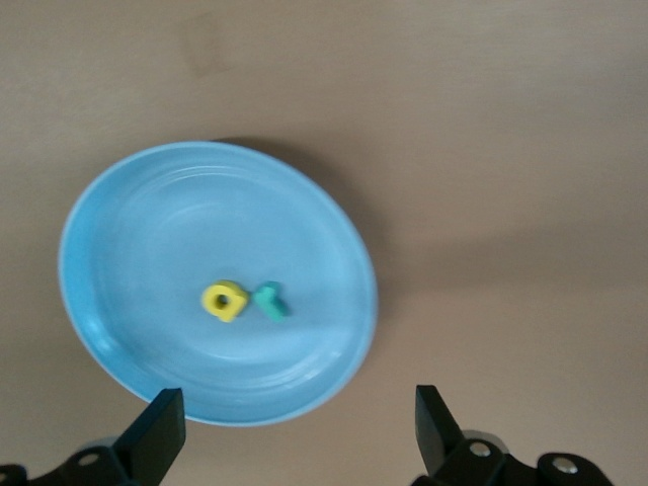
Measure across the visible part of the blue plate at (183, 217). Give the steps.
Actual span ≈ 19.5 cm
Edge pixels: (67, 219), (368, 345)
Span in the image = √((368 − 67)² + (345 − 219)²) = 326 px
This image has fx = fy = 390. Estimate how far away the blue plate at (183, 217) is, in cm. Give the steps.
Distance = focal length × actual span / span in the image = 390 × 19.5 / 326 = 23.3 cm
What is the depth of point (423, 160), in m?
0.231
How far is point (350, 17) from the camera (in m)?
0.207
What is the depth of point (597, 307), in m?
0.259
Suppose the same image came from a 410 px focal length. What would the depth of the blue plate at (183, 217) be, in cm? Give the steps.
Distance = focal length × actual span / span in the image = 410 × 19.5 / 326 = 24.5 cm
